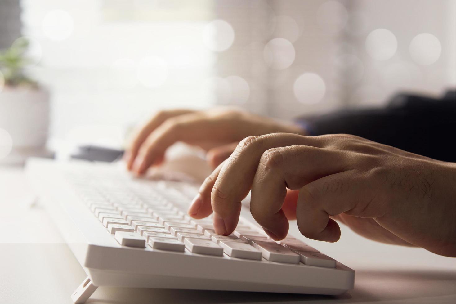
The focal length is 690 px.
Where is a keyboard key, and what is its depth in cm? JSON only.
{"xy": [276, 252], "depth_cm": 30.4}
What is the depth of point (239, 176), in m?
0.327
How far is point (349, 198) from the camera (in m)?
0.314
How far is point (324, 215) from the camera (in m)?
0.317
